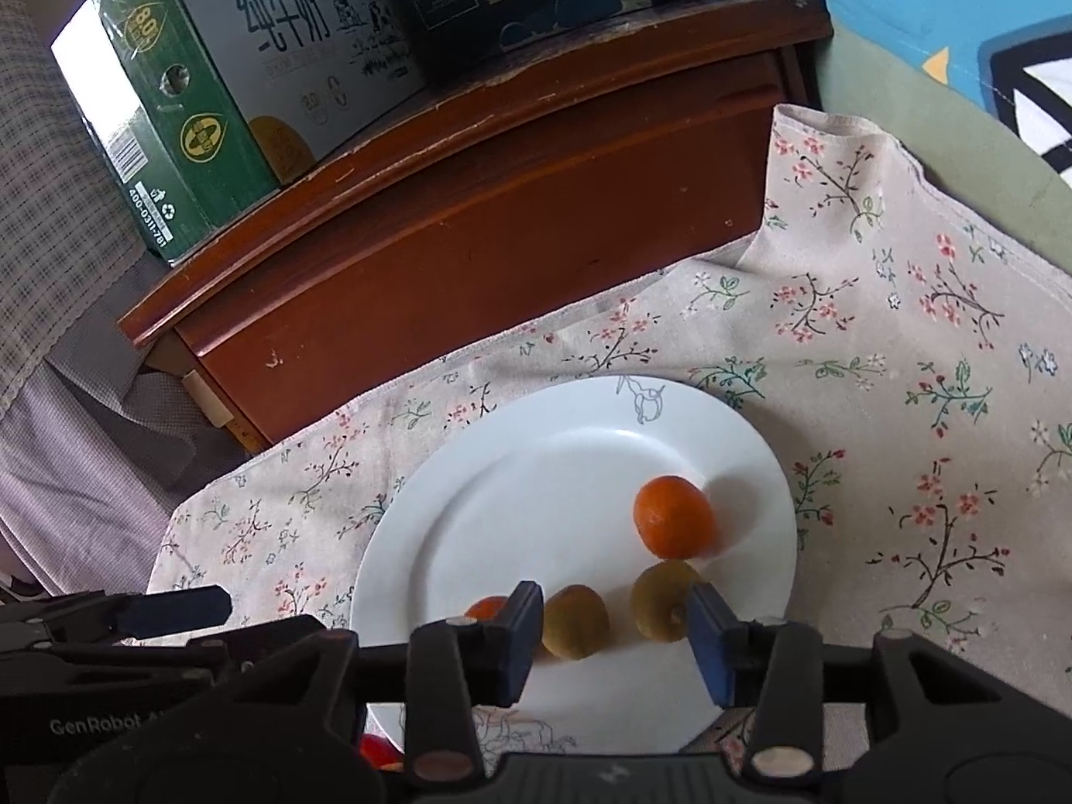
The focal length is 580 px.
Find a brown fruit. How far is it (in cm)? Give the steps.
Location: (574, 619)
Edges: (575, 585), (575, 659)
Apparent span = 659 - 585 = 74 px
Actual span ≈ 2.7 cm
Distance = focal length · actual span / apparent span = 580 · 2.7 / 74 = 21.2 cm
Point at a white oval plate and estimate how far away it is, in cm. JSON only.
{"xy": [531, 493], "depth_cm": 27.6}
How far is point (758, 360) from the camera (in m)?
0.29
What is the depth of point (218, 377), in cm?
35.1
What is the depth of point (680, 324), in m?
0.33
